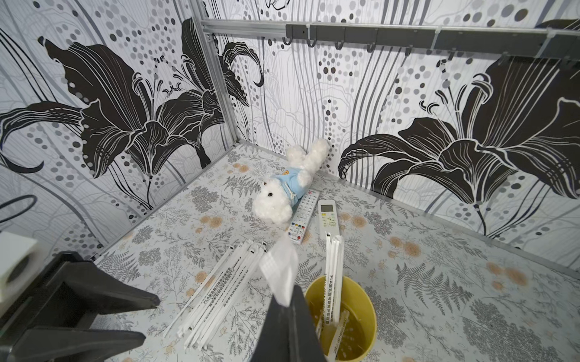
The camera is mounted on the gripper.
Estimate the depth separation of pixel x=371, y=266 relative to pixel x=281, y=339. Report lengths in centimeters.

44.7

How far from pixel x=371, y=266 is pixel x=177, y=132, in centimeters?

75.8

Depth to pixel x=203, y=255, please. Report lengths in centimeters.

57.3

